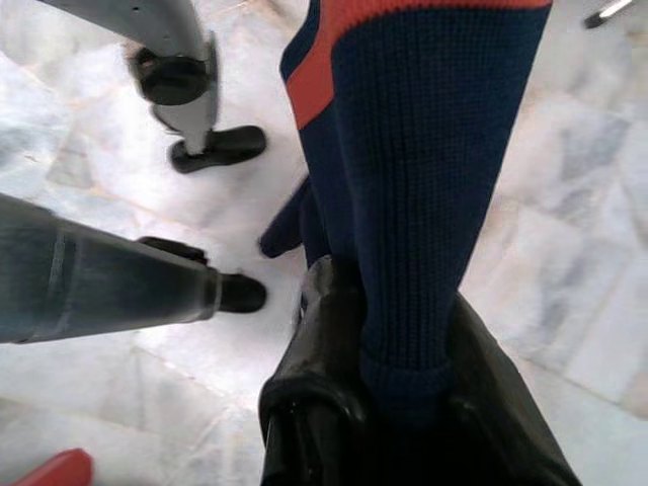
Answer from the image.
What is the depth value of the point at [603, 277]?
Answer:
79.2 cm.
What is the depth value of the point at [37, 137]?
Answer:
78.4 cm.
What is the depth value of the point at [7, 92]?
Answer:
79.9 cm.
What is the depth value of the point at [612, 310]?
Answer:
78.3 cm.
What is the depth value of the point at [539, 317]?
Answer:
77.8 cm.
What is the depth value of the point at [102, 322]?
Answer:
28.5 cm.
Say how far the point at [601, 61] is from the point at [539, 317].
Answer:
57.6 cm.
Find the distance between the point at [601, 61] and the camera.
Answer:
87.5 cm.
